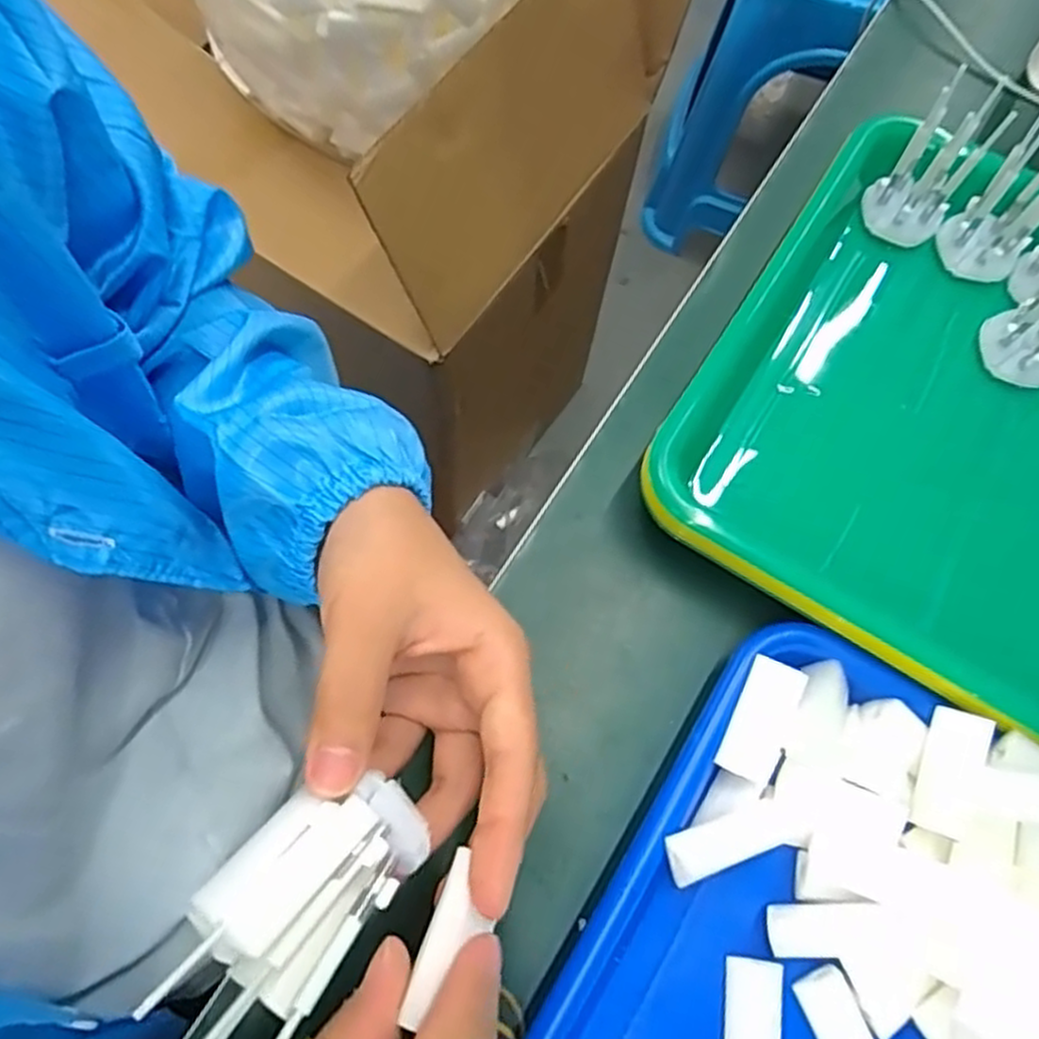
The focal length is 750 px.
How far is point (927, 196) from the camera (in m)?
0.340
